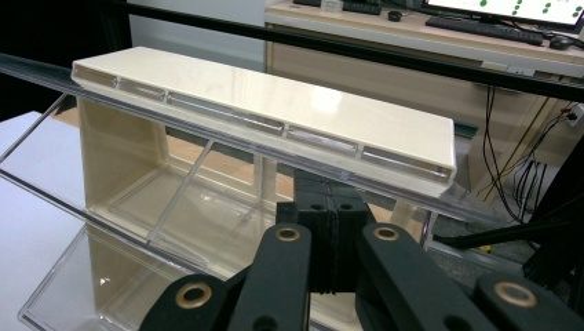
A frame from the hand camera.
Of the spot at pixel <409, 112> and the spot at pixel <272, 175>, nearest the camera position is the spot at pixel <409, 112>.
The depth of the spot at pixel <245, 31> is 103.6 cm.
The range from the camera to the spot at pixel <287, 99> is 19.3 cm.
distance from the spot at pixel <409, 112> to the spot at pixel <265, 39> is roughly 95.1 cm
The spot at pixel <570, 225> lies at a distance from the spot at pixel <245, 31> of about 127.0 cm.
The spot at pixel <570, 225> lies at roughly 98.3 cm from the camera.
